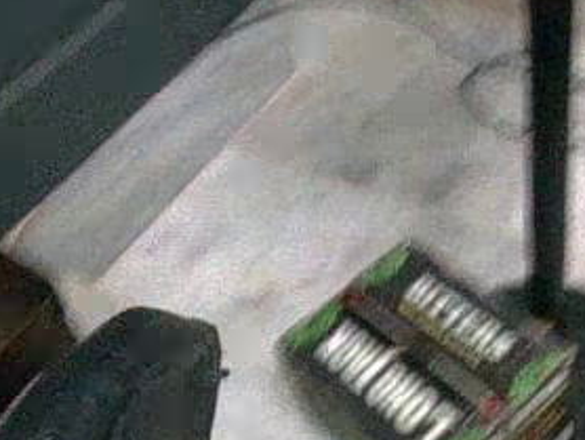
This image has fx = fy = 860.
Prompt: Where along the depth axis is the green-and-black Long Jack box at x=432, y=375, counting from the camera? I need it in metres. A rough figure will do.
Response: Close to 0.75 metres.

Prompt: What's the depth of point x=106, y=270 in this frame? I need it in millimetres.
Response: Looks like 1086 millimetres.

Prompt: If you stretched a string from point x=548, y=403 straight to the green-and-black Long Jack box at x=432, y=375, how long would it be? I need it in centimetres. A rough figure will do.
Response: Just about 11 centimetres.

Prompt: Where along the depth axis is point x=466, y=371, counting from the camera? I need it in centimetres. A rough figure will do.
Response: Roughly 74 centimetres.

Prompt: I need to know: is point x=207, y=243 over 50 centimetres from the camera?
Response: yes

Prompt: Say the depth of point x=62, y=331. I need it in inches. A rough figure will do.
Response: Close to 22 inches.

